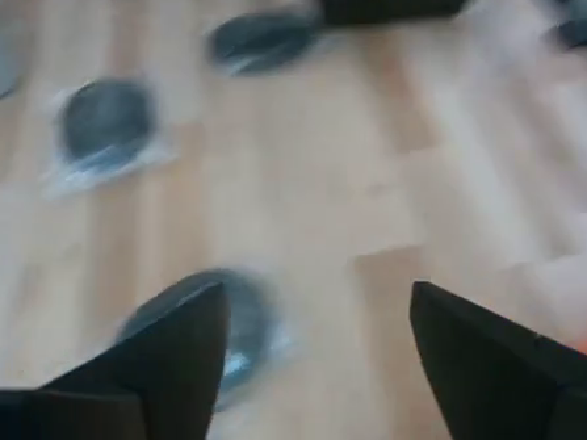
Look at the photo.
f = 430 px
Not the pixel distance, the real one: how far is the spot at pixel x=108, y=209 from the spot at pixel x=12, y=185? about 8.9 cm
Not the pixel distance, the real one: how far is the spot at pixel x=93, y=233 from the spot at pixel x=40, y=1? about 33.2 cm
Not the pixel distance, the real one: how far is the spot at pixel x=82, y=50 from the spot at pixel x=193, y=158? about 19.3 cm
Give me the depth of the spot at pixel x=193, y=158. about 32.3 cm
